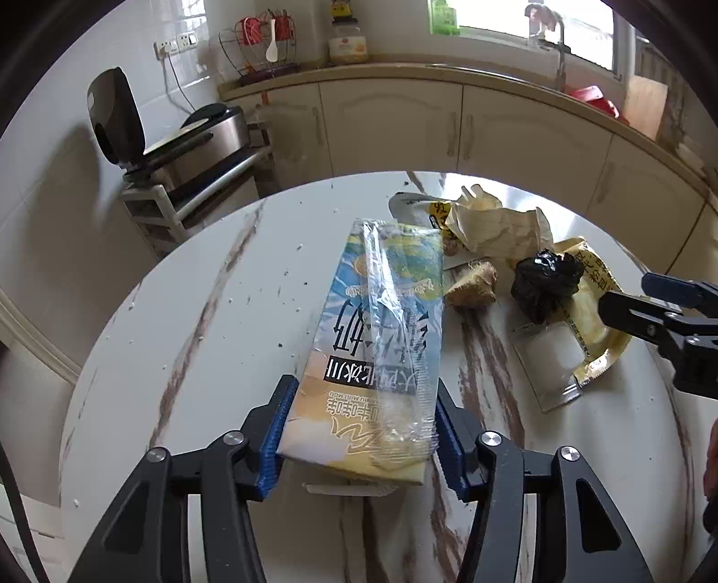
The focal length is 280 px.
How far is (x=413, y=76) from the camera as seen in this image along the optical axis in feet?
2.013

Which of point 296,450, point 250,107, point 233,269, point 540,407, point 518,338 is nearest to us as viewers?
point 296,450

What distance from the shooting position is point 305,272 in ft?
0.725

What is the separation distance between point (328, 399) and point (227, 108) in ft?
2.988

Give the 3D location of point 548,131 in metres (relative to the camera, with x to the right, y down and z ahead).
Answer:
(0.492, -0.435, 0.548)

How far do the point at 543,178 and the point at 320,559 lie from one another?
90.2cm

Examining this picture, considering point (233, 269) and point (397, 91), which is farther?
point (397, 91)

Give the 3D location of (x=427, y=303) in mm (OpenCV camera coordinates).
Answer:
(26, 5, 110)

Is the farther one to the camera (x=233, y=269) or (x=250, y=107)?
(x=250, y=107)

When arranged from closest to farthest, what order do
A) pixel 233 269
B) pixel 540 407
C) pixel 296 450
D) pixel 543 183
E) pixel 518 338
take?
1. pixel 296 450
2. pixel 540 407
3. pixel 518 338
4. pixel 233 269
5. pixel 543 183

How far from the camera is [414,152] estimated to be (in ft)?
2.611

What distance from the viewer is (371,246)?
5.04 inches

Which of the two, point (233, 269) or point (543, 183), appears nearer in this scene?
point (233, 269)

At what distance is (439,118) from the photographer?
0.680 m

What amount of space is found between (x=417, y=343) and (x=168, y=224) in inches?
31.25

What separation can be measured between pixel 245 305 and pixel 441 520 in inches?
7.44

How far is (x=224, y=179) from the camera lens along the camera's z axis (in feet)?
2.364

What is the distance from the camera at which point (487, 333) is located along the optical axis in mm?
166

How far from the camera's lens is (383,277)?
118mm

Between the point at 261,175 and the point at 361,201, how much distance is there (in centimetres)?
78.8

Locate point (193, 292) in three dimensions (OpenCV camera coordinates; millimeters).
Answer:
(-143, -1, 221)

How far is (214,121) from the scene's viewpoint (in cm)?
63.4

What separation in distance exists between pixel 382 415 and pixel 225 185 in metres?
0.855
